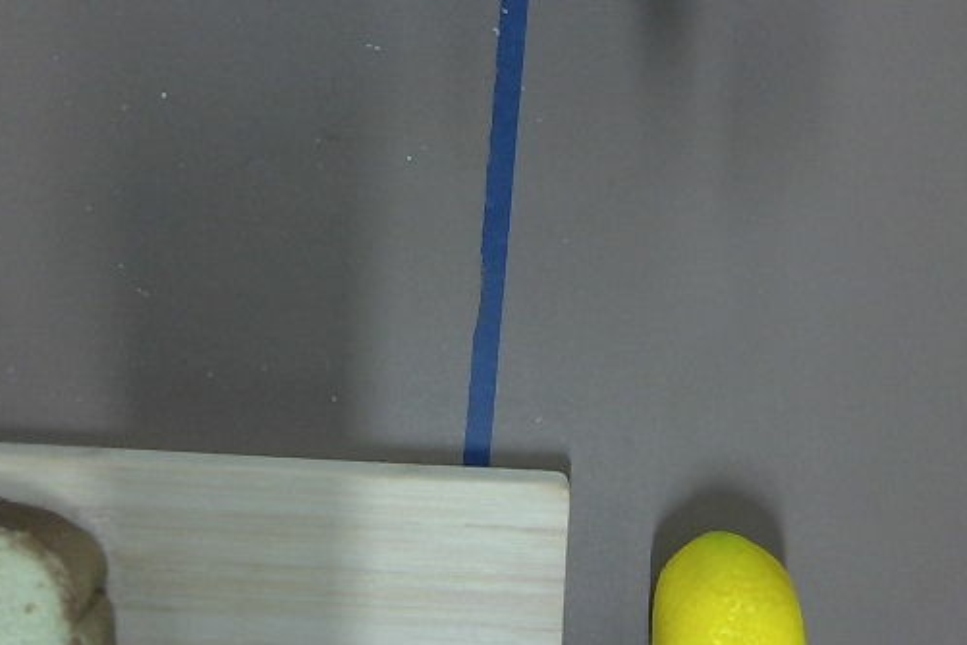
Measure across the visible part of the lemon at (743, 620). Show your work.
Physical span ≈ 5.1 cm
Edges: (653, 620), (801, 620)
Apparent span = 801 - 653 = 148 px
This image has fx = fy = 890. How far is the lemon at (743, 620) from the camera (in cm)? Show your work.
Depth = focal length · physical span / apparent span = 890 · 5.1 / 148 = 30.7 cm
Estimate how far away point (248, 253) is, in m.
0.328
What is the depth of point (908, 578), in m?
0.342
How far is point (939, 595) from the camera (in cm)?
34.2
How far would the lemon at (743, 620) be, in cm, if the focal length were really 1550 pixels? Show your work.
Depth = focal length · physical span / apparent span = 1550 · 5.1 / 148 = 53.4 cm
